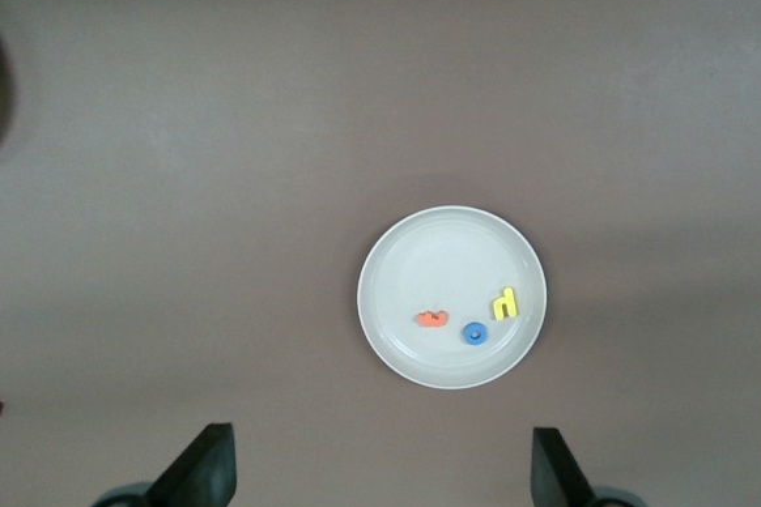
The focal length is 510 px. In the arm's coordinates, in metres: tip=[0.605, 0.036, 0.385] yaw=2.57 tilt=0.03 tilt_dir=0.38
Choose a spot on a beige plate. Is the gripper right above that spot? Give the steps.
Beige plate: pixel (420, 265)
Where the gripper would land: (414, 259)
Error right in the image ≈ 0.006 m
Error up in the image ≈ -0.007 m
Image right, in the arm's axes = (cos(yaw), sin(yaw)) = (cos(2.57), sin(2.57)) = (-0.841, 0.541)
Image up, in the arm's axes = (-sin(yaw), cos(yaw)) = (-0.541, -0.841)
Move = error right × image right + error up × image up = 0.006 × (-0.841, 0.541) + (-0.007) × (-0.541, -0.841) = (-0.001, 0.009) m
New position = tip + move = (0.605, 0.036) + (-0.001, 0.009) = (0.604, 0.045) m
Length of the move = √((-0.001)² + 0.009²) = 0.009 m
Lined up (within 0.02 m)? 0.009 < 0.02, so yes
